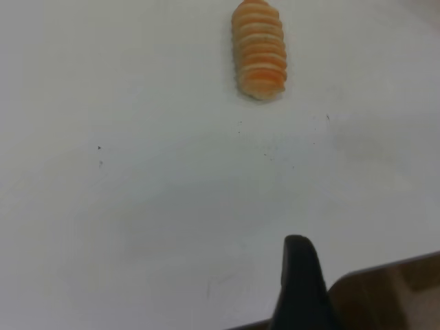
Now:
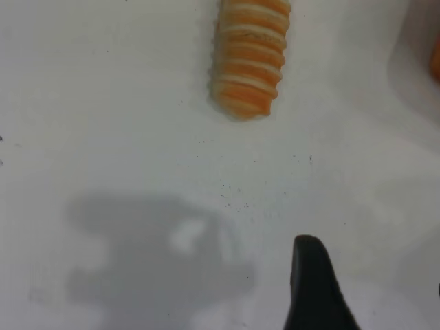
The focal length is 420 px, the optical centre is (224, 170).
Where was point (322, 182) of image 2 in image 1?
[341, 130]
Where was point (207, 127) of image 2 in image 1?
[241, 112]
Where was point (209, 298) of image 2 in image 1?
[272, 229]
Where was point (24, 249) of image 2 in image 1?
[124, 216]
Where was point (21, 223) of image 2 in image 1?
[120, 199]
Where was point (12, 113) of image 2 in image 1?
[104, 130]
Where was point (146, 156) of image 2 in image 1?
[201, 139]
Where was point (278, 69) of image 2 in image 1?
[281, 57]
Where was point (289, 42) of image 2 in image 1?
[288, 48]
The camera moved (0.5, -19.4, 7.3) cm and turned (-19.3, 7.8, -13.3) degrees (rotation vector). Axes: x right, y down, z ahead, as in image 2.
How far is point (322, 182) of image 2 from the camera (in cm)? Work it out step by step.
Match in image 1: (341, 130)
Lens distortion: small
With the camera's turn undone = (341, 130) rotated by (19.3, -7.8, 13.3) degrees = (312, 6)
Parallax in y = 6 - 182 = -176 px
Pixels from centre = 6 - 170 = -164 px
Depth = (focal length * move down - pixels from centre * move ahead) / parallax = (420 * (-19.4) - (-164) * 7.3) / (-176) = (-8148 - (-1197.2)) / (-176) = -6950.8 / (-176) = 39.5 cm
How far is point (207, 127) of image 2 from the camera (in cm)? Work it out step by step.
Match in image 1: (241, 112)
Lens distortion: small
With the camera's turn undone = (241, 112) rotated by (19.3, -7.8, 13.3) degrees = (215, -45)
Parallax in y = -45 - 127 = -172 px
Pixels from centre = -45 - 170 = -215 px
Depth = (focal length * move down - pixels from centre * move ahead) / parallax = (420 * (-19.4) - (-215) * 7.3) / (-172) = (-8148 - (-1569.5)) / (-172) = -6578.5 / (-172) = 38.2 cm
